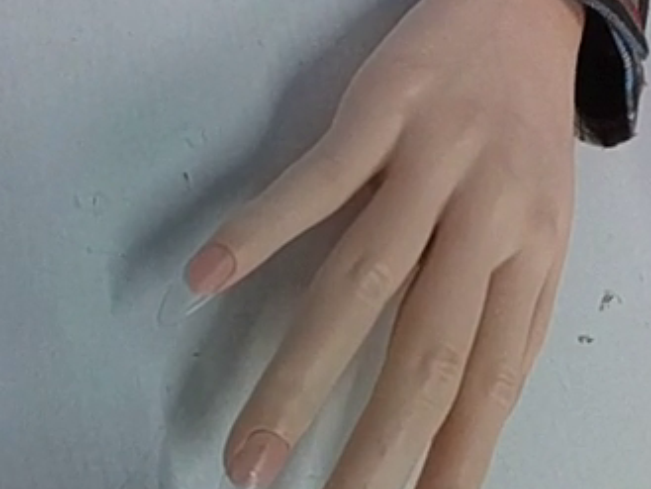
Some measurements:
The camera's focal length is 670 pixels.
The distance from the camera to the spot at pixel (361, 293) is 14cm.
Of the spot at pixel (101, 329) and the spot at pixel (295, 290), the more distant from the viewpoint is the spot at pixel (295, 290).
Relative to the camera, the spot at pixel (452, 131) sits at a depth of 15cm.
The depth gap between the spot at pixel (422, 321) and the farther spot at pixel (289, 36) is 5cm.
The z-distance from the camera to the spot at pixel (258, 179) is 18cm.
